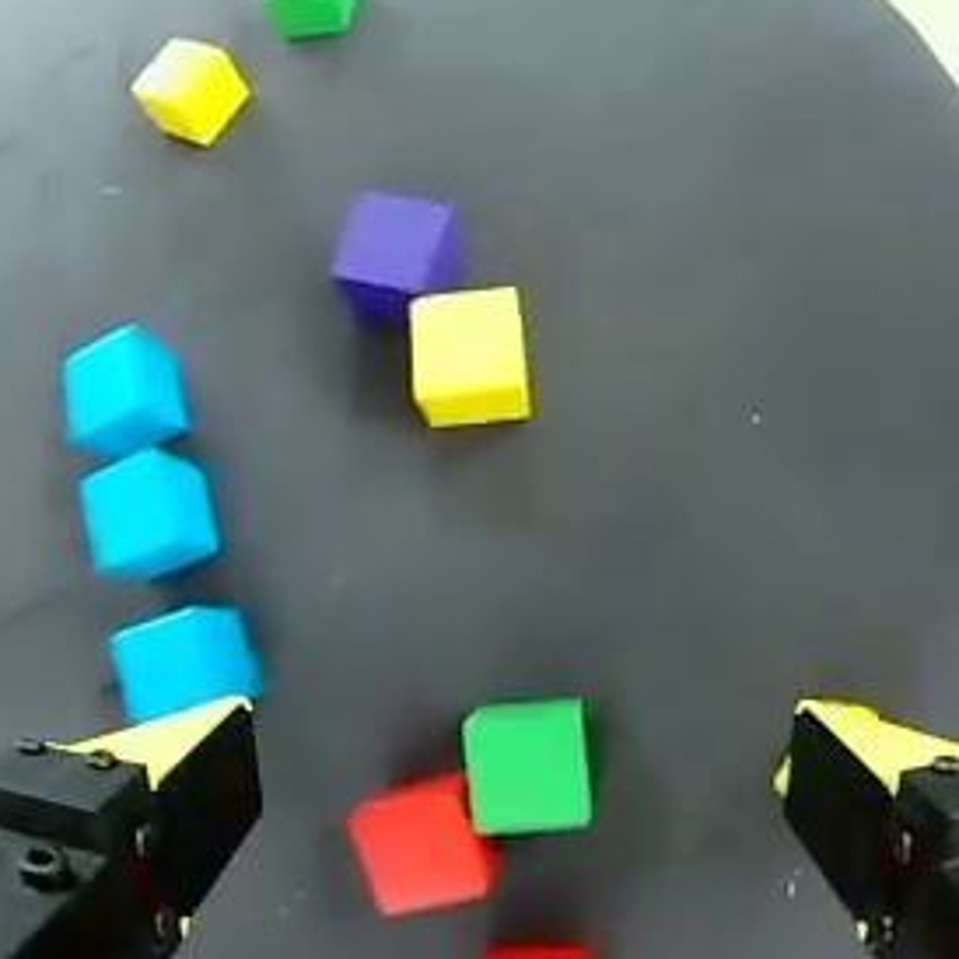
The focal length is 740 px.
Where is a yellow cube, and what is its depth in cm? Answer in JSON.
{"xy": [467, 337], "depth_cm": 20.3}
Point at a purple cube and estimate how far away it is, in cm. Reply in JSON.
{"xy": [404, 243], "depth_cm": 21.1}
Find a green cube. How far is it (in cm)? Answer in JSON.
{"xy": [523, 743], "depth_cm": 17.6}
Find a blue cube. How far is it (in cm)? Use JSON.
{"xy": [124, 383], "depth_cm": 20.8}
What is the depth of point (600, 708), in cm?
20.4
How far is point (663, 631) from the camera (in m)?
0.21
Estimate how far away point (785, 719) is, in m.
0.20
